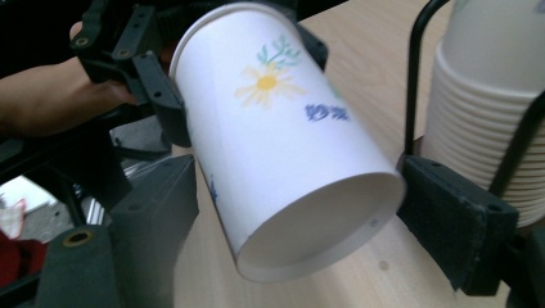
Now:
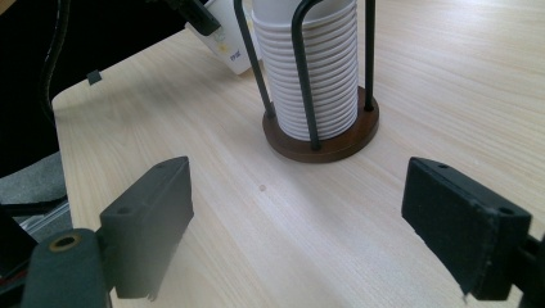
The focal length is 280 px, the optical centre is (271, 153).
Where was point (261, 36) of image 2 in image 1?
[449, 91]
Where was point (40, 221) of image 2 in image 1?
[146, 167]
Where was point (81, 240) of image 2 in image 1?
on the gripper
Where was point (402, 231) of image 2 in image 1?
out of view
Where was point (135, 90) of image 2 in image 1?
hidden
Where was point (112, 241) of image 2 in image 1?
on the gripper
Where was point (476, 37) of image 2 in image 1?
out of view
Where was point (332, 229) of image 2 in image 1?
out of view
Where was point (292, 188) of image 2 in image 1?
[426, 281]
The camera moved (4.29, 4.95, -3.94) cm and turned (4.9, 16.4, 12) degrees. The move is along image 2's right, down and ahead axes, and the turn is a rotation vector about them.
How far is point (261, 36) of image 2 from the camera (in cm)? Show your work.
In image 1: (449, 91)
Lens distortion: small
Corrected for the turn = (449, 91) rotated by (-4.9, -16.4, -12) degrees = (338, 98)
Shift in x = 338 − 261 = 77 px
Pixels from centre = 338 − 271 = 67 px
Depth = (focal length × move right − pixels from centre × move ahead) / shift = (280 × 4.29 − 67 × (-3.94)) / 77 = (1201.2 − (-263.98)) / 77 = 1465.18 / 77 = 19.0 cm
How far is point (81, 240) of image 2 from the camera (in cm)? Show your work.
In image 1: it moves with the camera, so can't triangulate
Depth ≈ 6.1 cm
